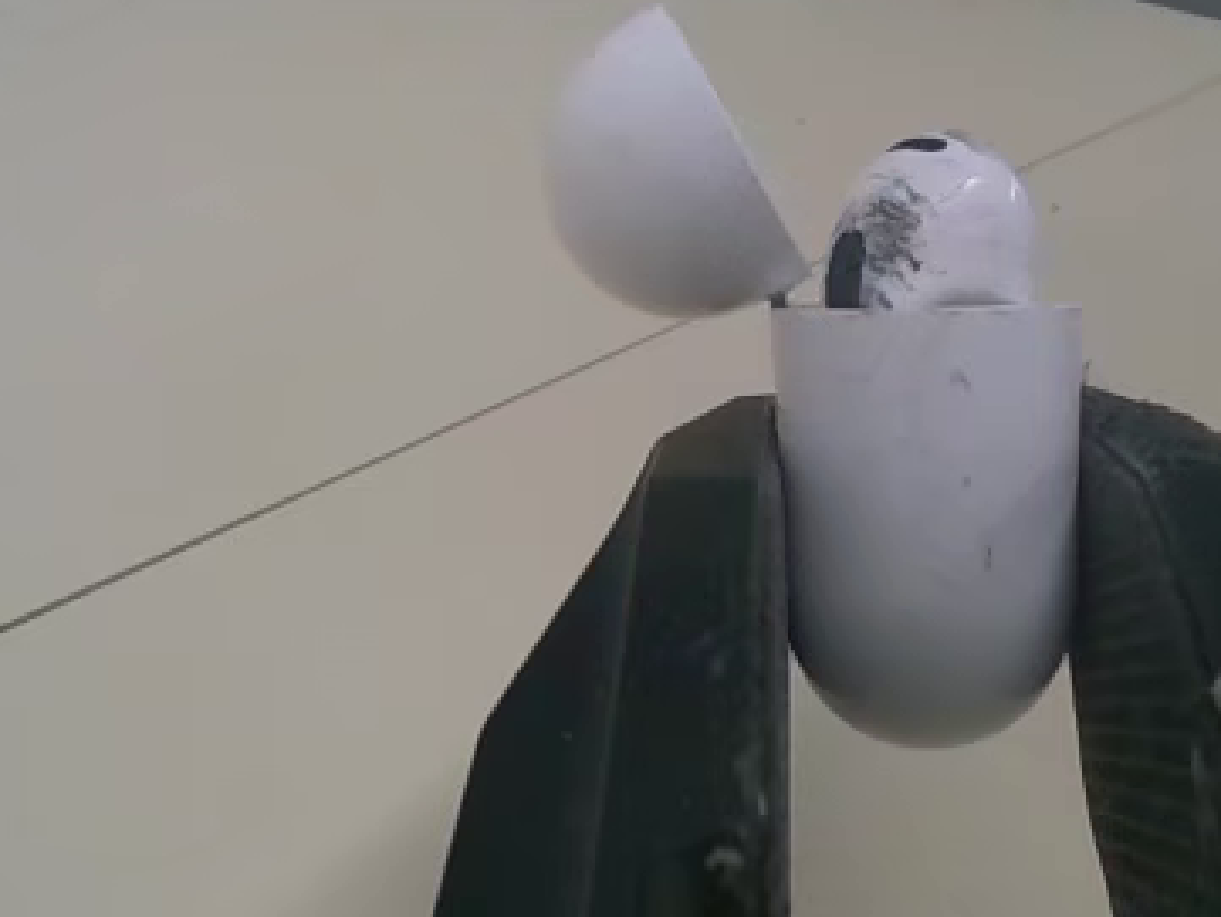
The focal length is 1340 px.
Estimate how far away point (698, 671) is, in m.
0.07
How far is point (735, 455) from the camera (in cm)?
8.2
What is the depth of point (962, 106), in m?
0.51
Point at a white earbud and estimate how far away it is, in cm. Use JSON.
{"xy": [935, 228], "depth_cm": 8.2}
